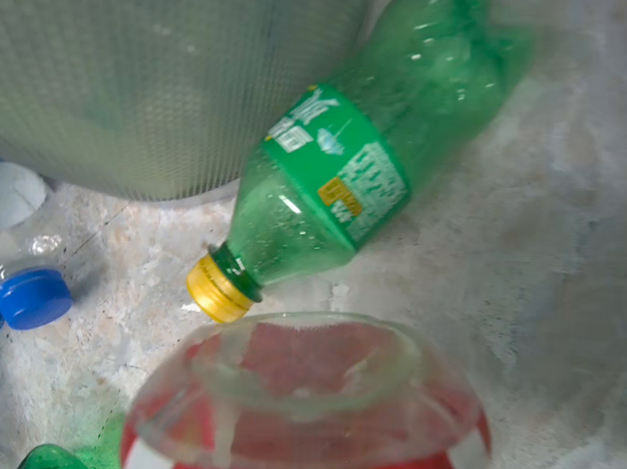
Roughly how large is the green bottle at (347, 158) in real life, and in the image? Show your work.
Actual size ≈ 15.9 cm
Endpoints: (202, 308), (487, 14)
Size in pixels = sqrt((487 - 202)^2 + (308 - 14)^2) = 409 px
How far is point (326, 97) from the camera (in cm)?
13.3
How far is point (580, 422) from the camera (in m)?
0.16
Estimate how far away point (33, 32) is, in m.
0.09
